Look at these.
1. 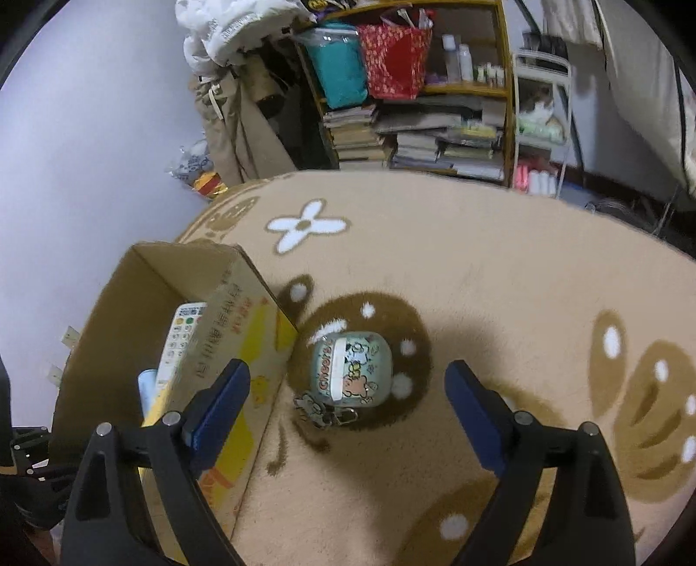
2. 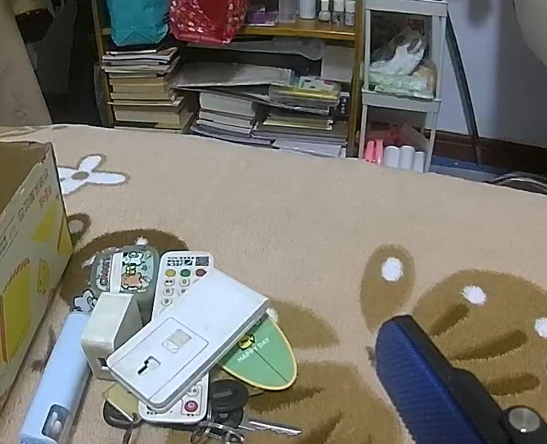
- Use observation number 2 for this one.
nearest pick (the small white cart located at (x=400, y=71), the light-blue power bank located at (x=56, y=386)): the light-blue power bank
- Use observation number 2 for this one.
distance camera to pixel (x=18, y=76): 1075 mm
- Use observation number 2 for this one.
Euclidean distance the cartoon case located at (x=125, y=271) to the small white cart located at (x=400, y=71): 922 mm
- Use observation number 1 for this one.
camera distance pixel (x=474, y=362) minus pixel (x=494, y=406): 99 mm
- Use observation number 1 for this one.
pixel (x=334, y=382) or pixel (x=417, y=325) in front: pixel (x=334, y=382)
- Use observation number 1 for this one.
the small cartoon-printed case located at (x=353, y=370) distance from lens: 169 mm
